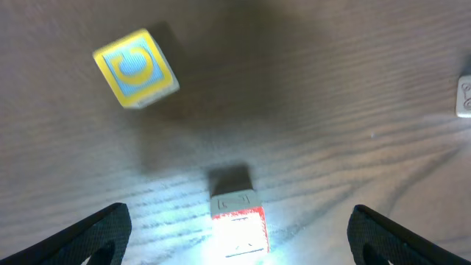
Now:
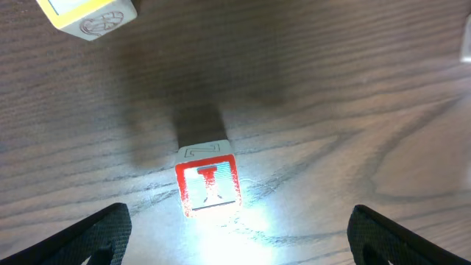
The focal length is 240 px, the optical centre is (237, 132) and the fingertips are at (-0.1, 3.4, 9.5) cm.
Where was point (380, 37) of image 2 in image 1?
[383, 98]
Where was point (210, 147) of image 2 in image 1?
[239, 198]
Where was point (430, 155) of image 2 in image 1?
[437, 201]
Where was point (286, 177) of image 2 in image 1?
[305, 223]
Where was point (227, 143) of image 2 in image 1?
[254, 195]
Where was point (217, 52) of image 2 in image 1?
[244, 114]
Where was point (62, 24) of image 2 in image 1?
[127, 104]
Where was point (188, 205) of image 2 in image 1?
[221, 253]
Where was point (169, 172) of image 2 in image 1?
[200, 219]
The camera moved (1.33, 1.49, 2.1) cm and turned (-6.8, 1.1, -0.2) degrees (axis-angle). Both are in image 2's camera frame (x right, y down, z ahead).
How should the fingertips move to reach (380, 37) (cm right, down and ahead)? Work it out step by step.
In image 1: (383, 98)
Lens distortion: small
Without the rotation = (383, 98) rotated by (6.8, -1.1, 0.2) degrees = (380, 69)
Disparity in y = 69 − 37 = 32 px
Pixels from centre = 69 − 132 = -63 px
Depth = (focal length × move down − pixels from centre × move ahead) ÷ disparity = (240 × 1.49 − (-63) × 2.1) ÷ 32 = (357.6 − (-132.3)) ÷ 32 = 489.9 ÷ 32 = 15.3 cm
Right of the camera = (x − centre x) × depth ÷ focal length = (380 − 237) × 15.3 ÷ 240 = 9.1 cm
Down from the camera = (y − centre y) × depth ÷ focal length = (37 − 132) × 15.3 ÷ 240 = -6.1 cm
Offset = (right, down, depth) − fingertips = (9.1, -6.1, 15.3) − (-0.1, 3.4, 9.5) = (9.2, -9.5, 5.8) cm
Between the fingers? no
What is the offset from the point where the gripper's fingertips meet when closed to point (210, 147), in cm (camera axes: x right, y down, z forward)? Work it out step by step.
In image 1: (239, 198)
Lens distortion: small
Without the rotation = (239, 198) rotated by (6.8, -1.1, 0.2) degrees = (234, 168)
Disparity in x = 234 − 210 = 24 px
Pixels from centre = 234 − 237 = -3 px
Depth = (focal length × move right − pixels from centre × move ahead) ÷ disparity = (240 × 1.33 − (-3) × 2.1) ÷ 24 = (319.2 − (-6.3)) ÷ 24 = 325.5 ÷ 24 = 13.6 cm
Right of the camera = (x − centre x) × depth ÷ focal length = (210 − 237) × 13.6 ÷ 240 = -1.5 cm
Down from the camera = (y − centre y) × depth ÷ focal length = (147 − 132) × 13.6 ÷ 240 = 0.8 cm
Offset = (right, down, depth) − fingertips = (-1.5, 0.8, 13.6) − (-0.1, 3.4, 9.5) = (-1.4, -2.6, 4.1) cm
Between the fingers? no
